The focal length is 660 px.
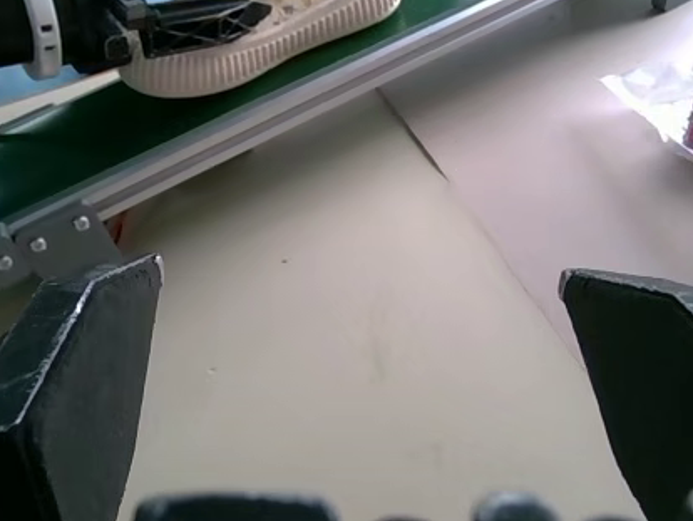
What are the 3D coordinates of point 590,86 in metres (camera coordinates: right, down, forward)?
(0.149, -0.107, 0.411)

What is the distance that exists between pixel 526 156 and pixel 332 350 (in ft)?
0.536

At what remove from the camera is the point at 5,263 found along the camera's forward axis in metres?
0.303

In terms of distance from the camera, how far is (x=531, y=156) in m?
0.376

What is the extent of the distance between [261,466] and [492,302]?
0.418 feet

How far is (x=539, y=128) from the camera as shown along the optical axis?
392 mm

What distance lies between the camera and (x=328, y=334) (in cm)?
31.2

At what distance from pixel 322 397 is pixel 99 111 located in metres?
0.201

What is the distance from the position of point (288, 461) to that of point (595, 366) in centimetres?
19.3

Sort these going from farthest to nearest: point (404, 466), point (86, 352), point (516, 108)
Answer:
1. point (516, 108)
2. point (404, 466)
3. point (86, 352)

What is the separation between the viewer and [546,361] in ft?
0.934

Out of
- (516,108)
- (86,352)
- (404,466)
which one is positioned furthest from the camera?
(516,108)

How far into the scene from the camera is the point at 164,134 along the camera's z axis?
338 millimetres

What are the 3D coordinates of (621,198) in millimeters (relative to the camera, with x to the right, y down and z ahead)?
(140, -32, 343)

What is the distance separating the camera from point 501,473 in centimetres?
25.2

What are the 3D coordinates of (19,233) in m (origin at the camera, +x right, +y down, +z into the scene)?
(-0.153, -0.013, 0.303)

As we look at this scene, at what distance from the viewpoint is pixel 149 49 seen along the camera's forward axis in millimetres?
307

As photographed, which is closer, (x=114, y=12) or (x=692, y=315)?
(x=692, y=315)

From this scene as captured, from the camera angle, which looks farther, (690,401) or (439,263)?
(439,263)

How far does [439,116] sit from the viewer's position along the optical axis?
0.414 metres

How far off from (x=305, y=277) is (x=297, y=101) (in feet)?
0.309

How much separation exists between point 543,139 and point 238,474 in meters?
0.250

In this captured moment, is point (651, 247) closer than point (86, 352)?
No
